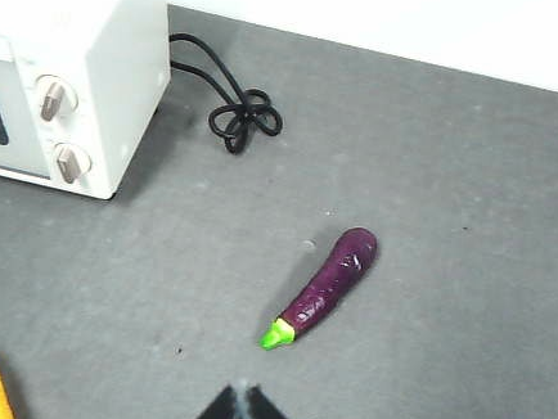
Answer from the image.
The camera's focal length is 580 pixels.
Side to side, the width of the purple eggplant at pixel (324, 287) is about 0.035 m.
